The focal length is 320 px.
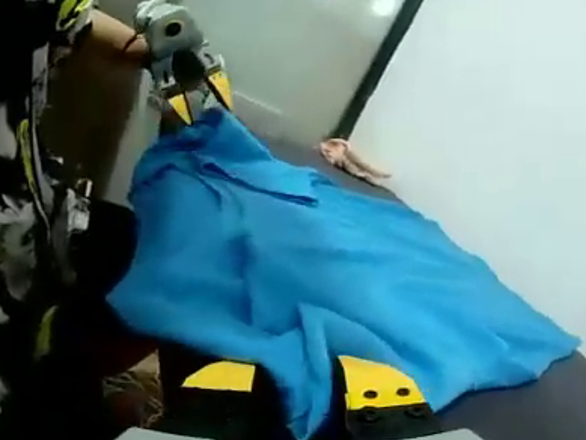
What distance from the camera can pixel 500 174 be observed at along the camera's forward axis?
2.174 ft

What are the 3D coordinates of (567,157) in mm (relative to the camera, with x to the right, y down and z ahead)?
(615, -136, 509)

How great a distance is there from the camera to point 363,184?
810mm

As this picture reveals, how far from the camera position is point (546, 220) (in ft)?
1.77

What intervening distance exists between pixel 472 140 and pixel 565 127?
0.915ft

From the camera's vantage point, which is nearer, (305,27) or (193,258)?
(193,258)

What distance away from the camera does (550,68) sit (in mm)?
551

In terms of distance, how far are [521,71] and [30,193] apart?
1.03 metres

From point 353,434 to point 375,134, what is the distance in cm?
112.9

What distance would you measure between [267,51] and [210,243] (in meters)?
0.99

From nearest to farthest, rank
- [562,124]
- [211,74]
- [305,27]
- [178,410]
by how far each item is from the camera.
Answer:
1. [178,410]
2. [211,74]
3. [562,124]
4. [305,27]

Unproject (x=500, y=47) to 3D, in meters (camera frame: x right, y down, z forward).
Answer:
(0.613, -0.509, 0.692)

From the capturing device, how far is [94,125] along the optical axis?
35.74 inches

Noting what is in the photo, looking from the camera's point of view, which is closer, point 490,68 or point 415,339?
point 415,339

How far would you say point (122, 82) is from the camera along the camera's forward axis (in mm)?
875

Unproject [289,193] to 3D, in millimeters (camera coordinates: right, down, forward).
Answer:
(-4, -31, 369)

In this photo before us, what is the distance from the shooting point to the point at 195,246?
202 mm

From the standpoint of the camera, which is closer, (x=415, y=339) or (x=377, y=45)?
(x=415, y=339)

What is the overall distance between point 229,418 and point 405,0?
143.9 cm

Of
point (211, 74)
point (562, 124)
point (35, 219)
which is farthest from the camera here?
point (562, 124)

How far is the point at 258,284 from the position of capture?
0.18 meters

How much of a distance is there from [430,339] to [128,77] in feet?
3.56

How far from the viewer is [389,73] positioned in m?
1.10
